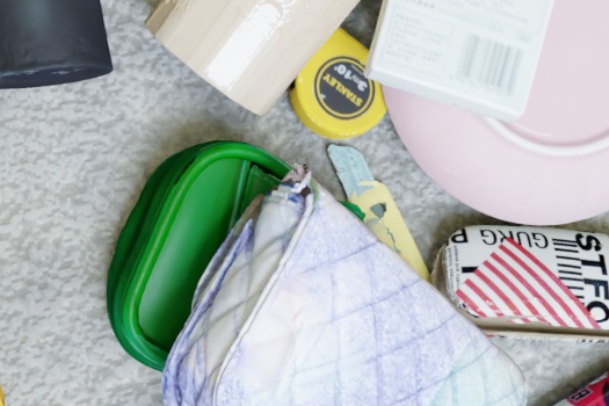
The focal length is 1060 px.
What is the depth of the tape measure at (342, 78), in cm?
60.6
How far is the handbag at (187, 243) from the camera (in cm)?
58.2
